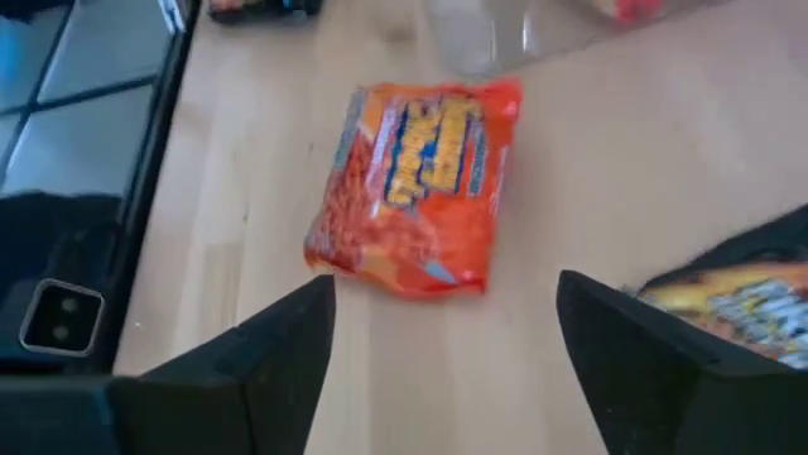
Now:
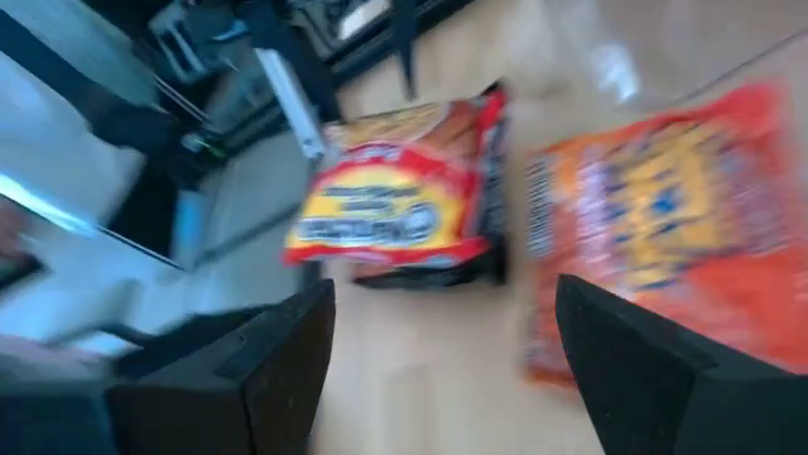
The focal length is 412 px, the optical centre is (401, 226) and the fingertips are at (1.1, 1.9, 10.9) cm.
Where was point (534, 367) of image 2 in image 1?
[314, 250]
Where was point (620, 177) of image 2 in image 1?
[406, 124]
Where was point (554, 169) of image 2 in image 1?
[367, 106]
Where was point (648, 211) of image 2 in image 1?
[414, 155]
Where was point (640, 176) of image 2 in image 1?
[418, 127]
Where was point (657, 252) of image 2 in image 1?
[410, 184]
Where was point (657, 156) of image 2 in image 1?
[435, 115]
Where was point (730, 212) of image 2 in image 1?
[463, 166]
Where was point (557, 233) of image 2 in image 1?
[354, 157]
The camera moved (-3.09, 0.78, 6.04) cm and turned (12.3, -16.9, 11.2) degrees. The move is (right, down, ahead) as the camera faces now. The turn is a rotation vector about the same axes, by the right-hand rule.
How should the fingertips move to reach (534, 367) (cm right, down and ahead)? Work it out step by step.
Same point in image 1: (314, 250)
Lens distortion: small
Corrected for the turn = (314, 250) rotated by (-12.3, 16.9, -11.2) degrees = (451, 345)
Disparity in x = 451 − 534 = -83 px
Pixels from centre = 451 − 401 = 50 px
Depth = (focal length × move right − pixels from centre × move ahead) / disparity = (412 × (-3.09) − 50 × 6.04) / (-83) = (-1273.08 − 302) / (-83) = -1575.08 / (-83) = 19.0 cm
Right of the camera = (x − centre x) × depth / focal length = (534 − 401) × 19.0 / 412 = 6.1 cm
Down from the camera = (y − centre y) × depth / focal length = (367 − 226) × 19.0 / 412 = 6.5 cm
Offset = (right, down, depth) − fingertips = (6.1, 6.5, 19.0) − (1.1, 1.9, 10.9) = (5.0, 4.6, 8.1) cm
Is that point where the fingertips would close? no
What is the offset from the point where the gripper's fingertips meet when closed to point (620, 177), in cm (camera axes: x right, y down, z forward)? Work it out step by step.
Same point in image 1: (406, 124)
Lens distortion: small
Corrected for the turn = (406, 124) rotated by (-12.3, 16.9, -11.2) degrees = (517, 201)
Disparity in x = 517 − 620 = -103 px
Pixels from centre = 517 − 401 = 116 px
Depth = (focal length × move right − pixels from centre × move ahead) / disparity = (412 × (-3.09) − 116 × 6.04) / (-103) = (-1273.08 − 700.64) / (-103) = -1973.72 / (-103) = 19.2 cm
Right of the camera = (x − centre x) × depth / focal length = (620 − 401) × 19.2 / 412 = 10.2 cm
Down from the camera = (y − centre y) × depth / focal length = (177 − 226) × 19.2 / 412 = -2.3 cm
Offset = (right, down, depth) − fingertips = (10.2, -2.3, 19.2) − (1.1, 1.9, 10.9) = (9.1, -4.2, 8.3) cm
Is that point where the fingertips would close? no
